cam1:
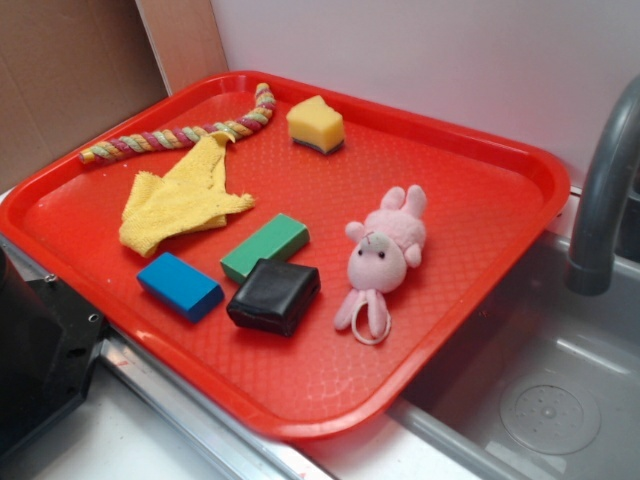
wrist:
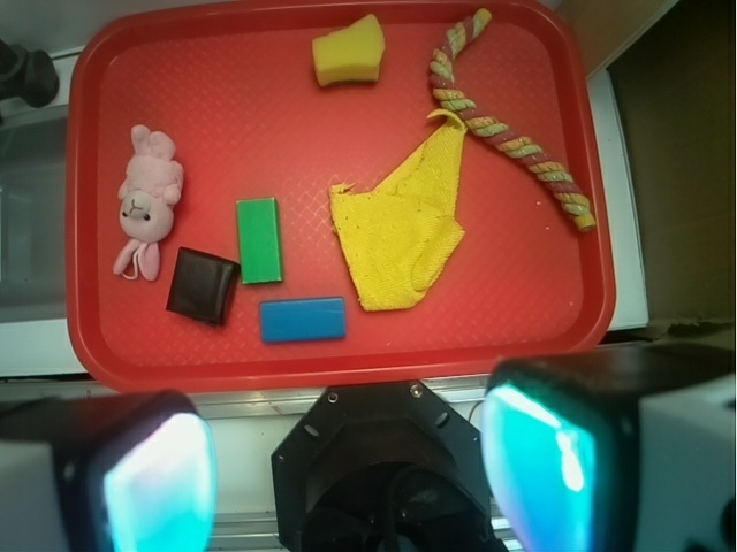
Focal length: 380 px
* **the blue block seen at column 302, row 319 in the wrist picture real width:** 0.03 metres
